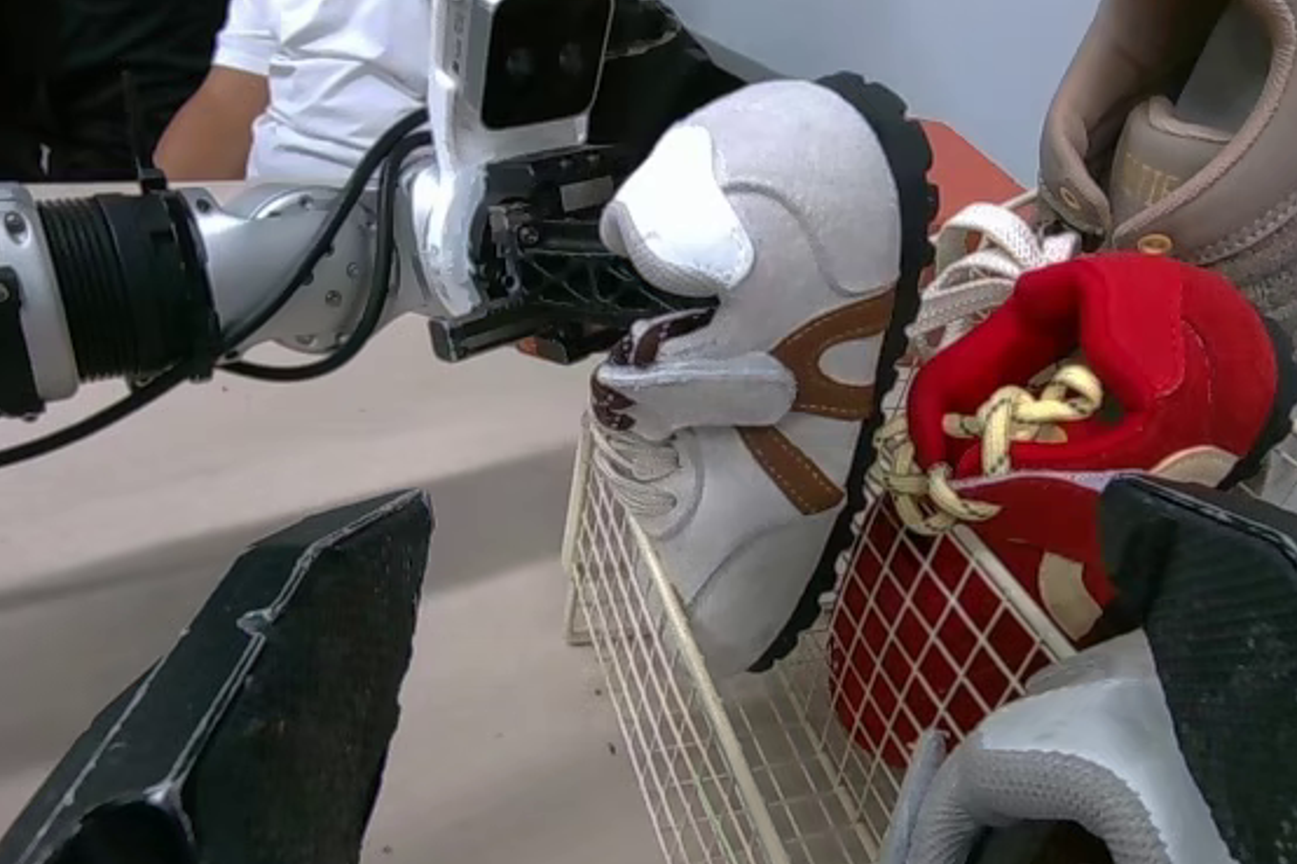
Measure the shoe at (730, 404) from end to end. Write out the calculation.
Actual size ≈ 12.9 cm
Edges: (687, 611), (797, 82)
Size in pixels = √((797 − 687)² + (611 − 82)²) = 540 px
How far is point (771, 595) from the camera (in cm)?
22.9
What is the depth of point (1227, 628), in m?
0.080
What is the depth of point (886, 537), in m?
0.249
